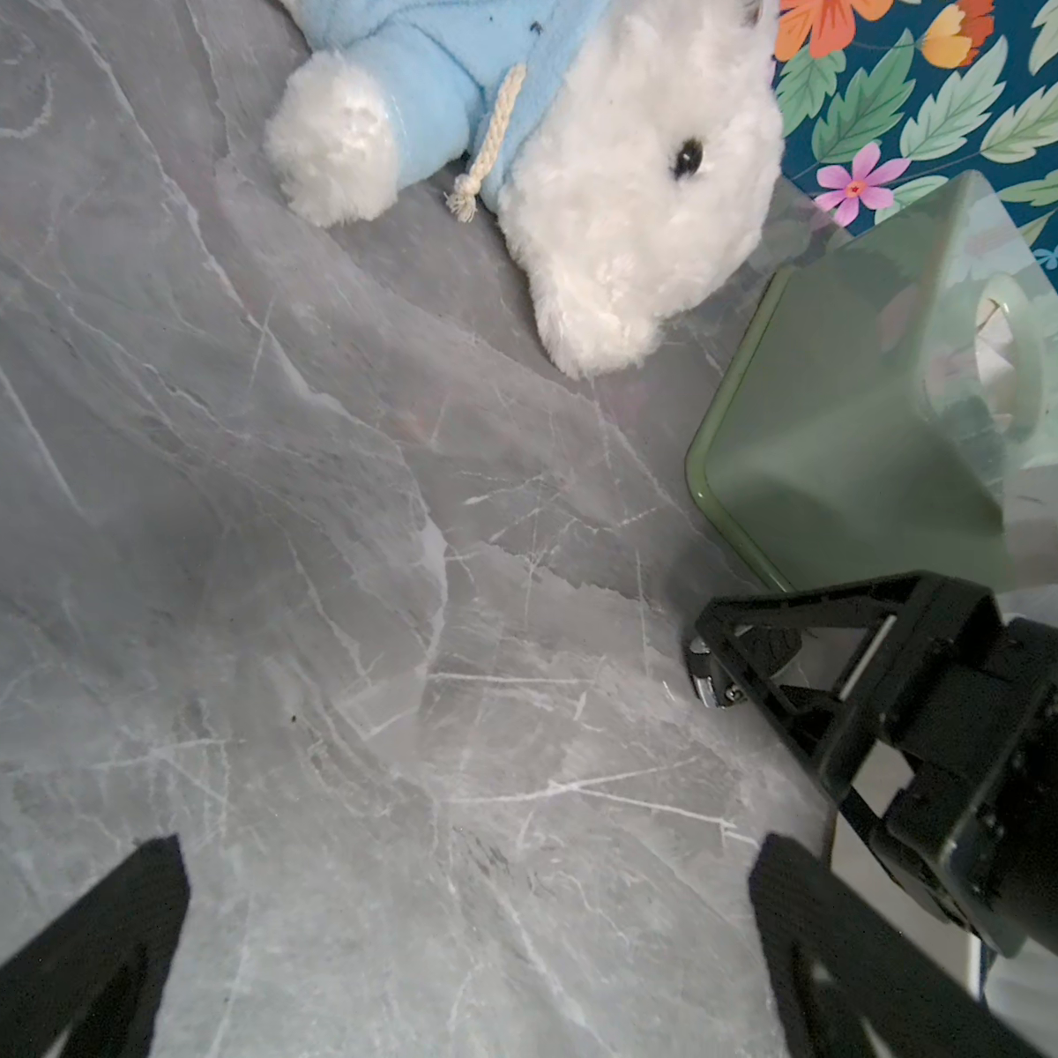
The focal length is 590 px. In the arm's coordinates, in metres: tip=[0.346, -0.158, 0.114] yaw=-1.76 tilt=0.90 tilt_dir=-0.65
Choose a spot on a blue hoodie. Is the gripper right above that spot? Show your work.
Blue hoodie: at (441, 49)
Going straight down, the gripper lands at: (319, 807)
Gap right in the image ≈ 0.006 m
Gap up in the image ≈ 0.221 m
Image right, in the arm's axes = (cos(yaw), sin(yaw)) = (cos(-1.76), sin(-1.76)) = (-0.188, -0.982)
Image up, in the arm's axes = (-sin(yaw), cos(yaw)) = (0.982, -0.188)
Move = gap right × image right + gap up × image up = 0.006 × (-0.188, -0.982) + 0.221 × (0.982, -0.188) = (0.216, -0.047) m
New position = tip + move = (0.346, -0.158) + (0.216, -0.047) = (0.562, -0.205) m
Distance to move = √(0.216² + (-0.047)²) = 0.221 m
Lined up (within 0.02 m)? 0.221 ≥ 0.02, so no
